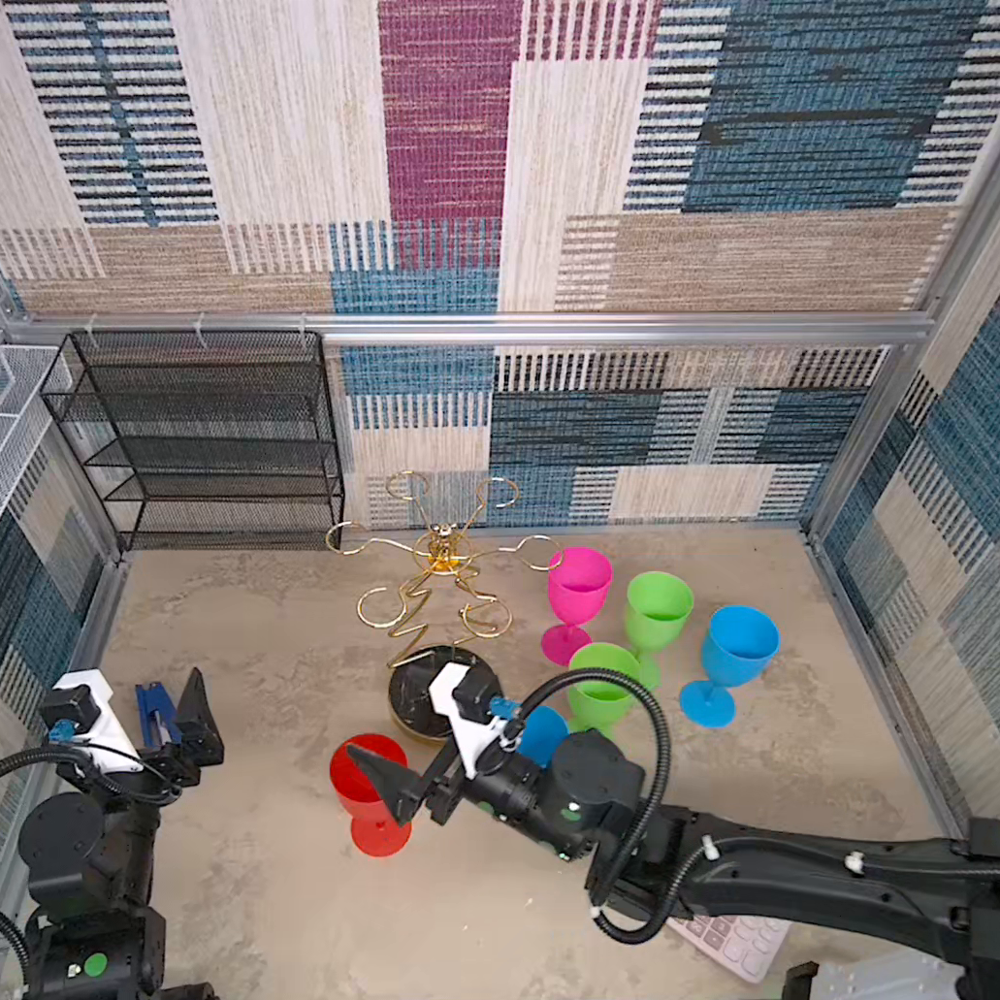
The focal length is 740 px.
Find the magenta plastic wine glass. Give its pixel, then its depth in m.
(579, 587), 0.949 m
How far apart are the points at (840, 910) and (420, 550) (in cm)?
50.4
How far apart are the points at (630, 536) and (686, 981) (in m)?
0.67
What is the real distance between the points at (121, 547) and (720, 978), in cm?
107.4
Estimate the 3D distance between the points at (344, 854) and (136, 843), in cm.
35.0
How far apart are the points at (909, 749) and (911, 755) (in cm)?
0.8
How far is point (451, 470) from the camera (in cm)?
118.4
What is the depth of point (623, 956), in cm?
81.7
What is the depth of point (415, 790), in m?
0.57
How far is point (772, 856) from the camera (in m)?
0.51
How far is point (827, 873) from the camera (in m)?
0.49
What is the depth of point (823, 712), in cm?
101.0
